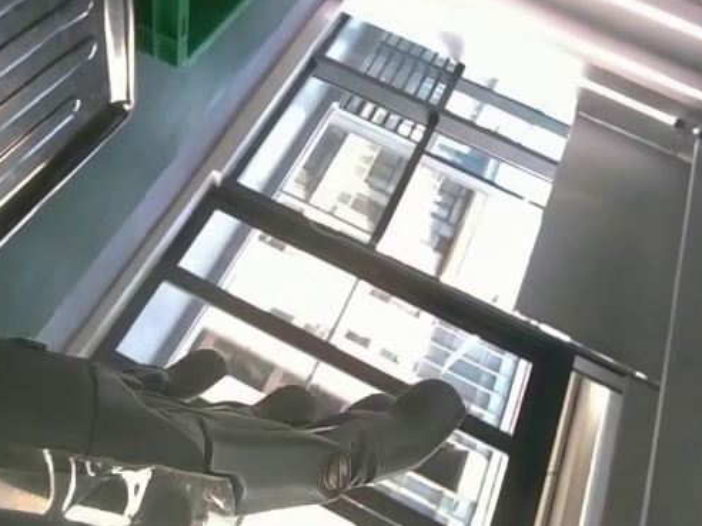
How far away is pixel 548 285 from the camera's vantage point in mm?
2872

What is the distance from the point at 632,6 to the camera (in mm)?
3183

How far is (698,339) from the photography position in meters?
2.715

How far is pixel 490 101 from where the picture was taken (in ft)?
12.320

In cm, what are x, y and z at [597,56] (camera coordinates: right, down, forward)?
(130.9, -111.2, 338.7)

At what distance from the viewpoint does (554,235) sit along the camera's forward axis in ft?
9.911

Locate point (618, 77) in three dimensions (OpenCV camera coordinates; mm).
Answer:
(1436, -1006, 3430)

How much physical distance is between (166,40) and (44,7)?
0.171 meters

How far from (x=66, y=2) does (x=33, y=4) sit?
3.4 centimetres

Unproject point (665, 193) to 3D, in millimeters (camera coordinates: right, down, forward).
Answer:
(1567, -354, 3222)

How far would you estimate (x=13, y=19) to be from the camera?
14.74 inches

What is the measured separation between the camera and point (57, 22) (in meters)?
0.418

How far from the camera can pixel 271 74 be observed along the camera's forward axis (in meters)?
3.263

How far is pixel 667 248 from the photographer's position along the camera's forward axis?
9.982 ft
